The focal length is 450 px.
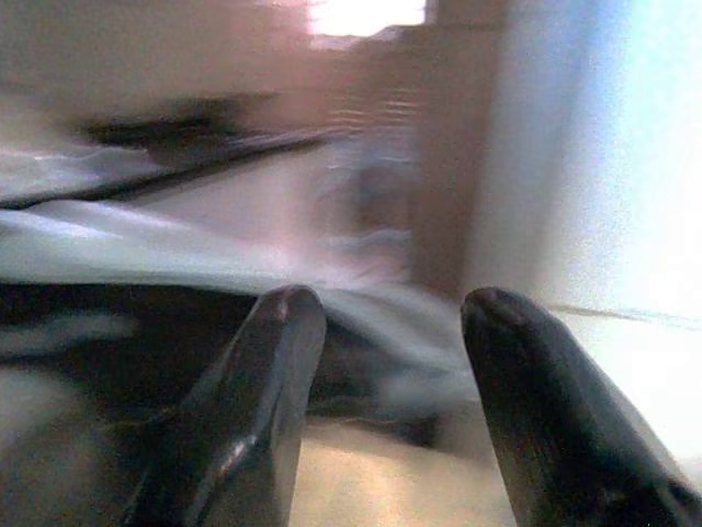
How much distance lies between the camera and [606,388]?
6.3cm

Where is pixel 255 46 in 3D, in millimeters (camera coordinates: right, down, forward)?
(-195, -421, 870)

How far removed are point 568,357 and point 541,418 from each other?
0.034 feet

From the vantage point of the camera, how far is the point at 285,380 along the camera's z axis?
0.07 meters

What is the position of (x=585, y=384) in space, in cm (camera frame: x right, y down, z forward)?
(3.2, 1.7, 6.3)

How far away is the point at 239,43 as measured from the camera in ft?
2.87

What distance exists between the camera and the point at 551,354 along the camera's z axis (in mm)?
69

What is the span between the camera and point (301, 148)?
0.90m

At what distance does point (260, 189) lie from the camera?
0.90 m

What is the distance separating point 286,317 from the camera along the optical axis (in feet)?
0.26

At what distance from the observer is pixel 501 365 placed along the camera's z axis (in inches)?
3.07

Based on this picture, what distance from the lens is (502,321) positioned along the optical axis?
3.18 inches

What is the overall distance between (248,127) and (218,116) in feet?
0.18

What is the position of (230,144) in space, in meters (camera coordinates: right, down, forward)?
(-0.235, -0.224, 0.847)
